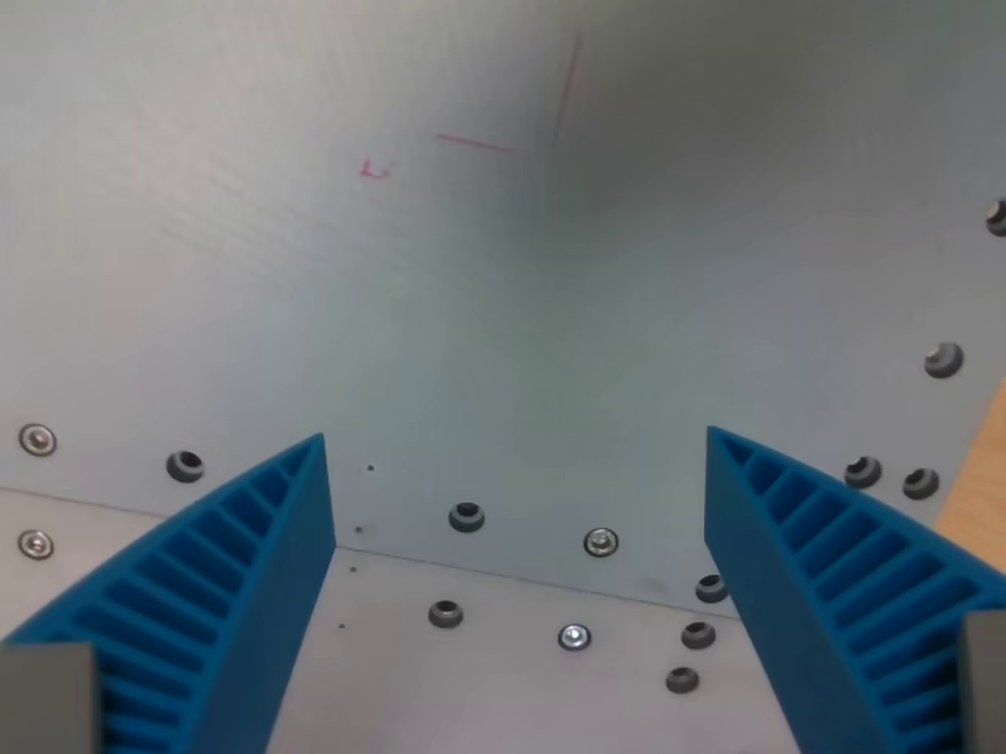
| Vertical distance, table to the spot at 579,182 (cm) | 0.0 |
